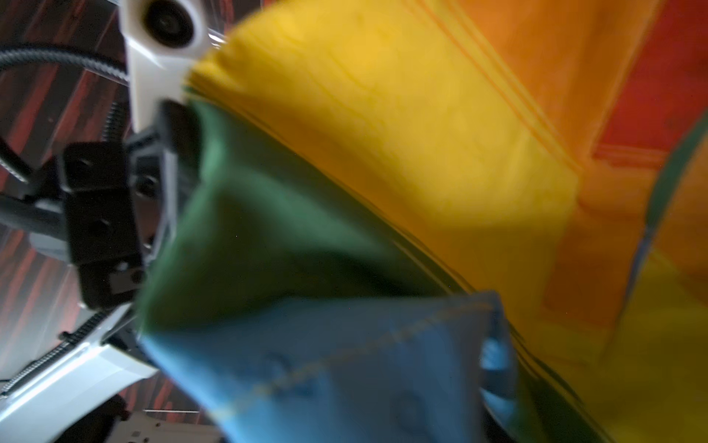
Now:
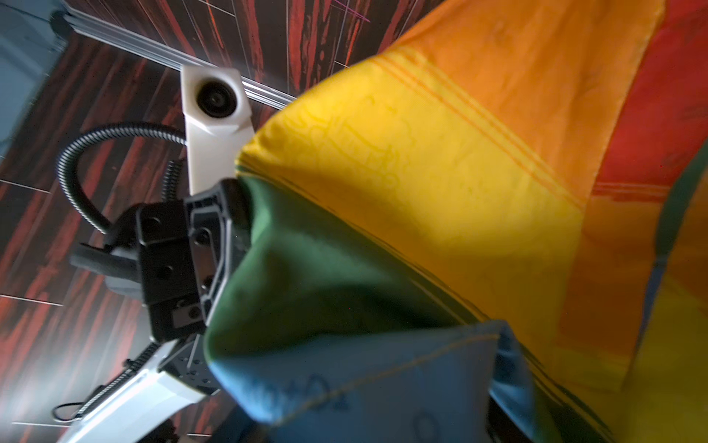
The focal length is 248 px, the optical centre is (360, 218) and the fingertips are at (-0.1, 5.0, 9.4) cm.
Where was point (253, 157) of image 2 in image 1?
[206, 78]
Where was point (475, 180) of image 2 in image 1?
[471, 133]
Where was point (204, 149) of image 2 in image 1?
[151, 85]
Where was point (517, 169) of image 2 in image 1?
[516, 123]
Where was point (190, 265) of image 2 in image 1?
[132, 220]
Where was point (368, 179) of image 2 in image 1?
[349, 124]
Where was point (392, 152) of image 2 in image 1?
[380, 91]
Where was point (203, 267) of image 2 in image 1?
[148, 223]
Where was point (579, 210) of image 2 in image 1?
[576, 174]
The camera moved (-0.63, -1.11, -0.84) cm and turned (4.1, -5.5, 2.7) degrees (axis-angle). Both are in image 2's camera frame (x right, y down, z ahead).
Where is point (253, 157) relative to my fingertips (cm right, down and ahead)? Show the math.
In image 1: (206, 78)
Lens distortion: small, but non-square pixels can throw off triangulation
Depth by eye ≈ 8.3 cm
Right of the camera = (x - centre x) * depth / focal length = (253 - 360) * 8.3 / 248 = -3.6 cm
Down from the camera = (y - centre y) * depth / focal length = (157 - 218) * 8.3 / 248 = -2.0 cm
Offset = (right, down, depth) - fingertips = (-3.6, -2.0, 8.3) - (-0.1, 5.0, 9.4) = (-3.5, -7.0, -1.1) cm
Between the fingers? no
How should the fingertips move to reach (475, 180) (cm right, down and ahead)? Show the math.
In image 1: (471, 133)
Lens distortion: small
Without the rotation = (471, 133) rotated by (-4.1, 5.5, -2.7) degrees = (494, 143)
Shift in y = 143 - 180 = -37 px
Pixels from centre = 143 - 218 = -75 px
Depth = (focal length * move down - pixels from centre * move ahead) / shift = (248 * (-1.11) - (-75) * (-0.84)) / (-37) = (-275.28 - 63) / (-37) = -338.28 / (-37) = 9.1 cm
Right of the camera = (x - centre x) * depth / focal length = (475 - 360) * 9.1 / 248 = 4.2 cm
Down from the camera = (y - centre y) * depth / focal length = (180 - 218) * 9.1 / 248 = -1.4 cm
Offset = (right, down, depth) - fingertips = (4.2, -1.4, 9.1) - (-0.1, 5.0, 9.4) = (4.3, -6.4, -0.3) cm
Between the fingers? no
